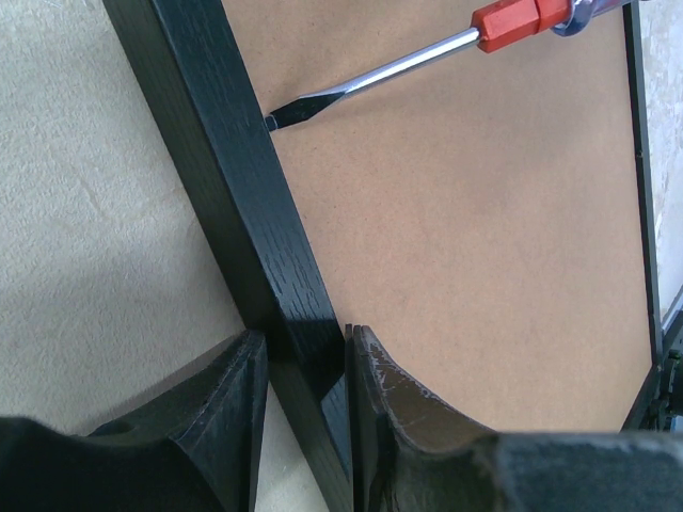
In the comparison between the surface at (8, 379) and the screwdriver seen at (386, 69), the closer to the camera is the surface at (8, 379).
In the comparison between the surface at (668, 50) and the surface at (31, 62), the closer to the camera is the surface at (31, 62).
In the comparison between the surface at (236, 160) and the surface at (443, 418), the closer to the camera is the surface at (443, 418).
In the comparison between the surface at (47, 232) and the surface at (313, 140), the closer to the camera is the surface at (47, 232).
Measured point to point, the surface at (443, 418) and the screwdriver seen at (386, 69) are 119 mm apart.
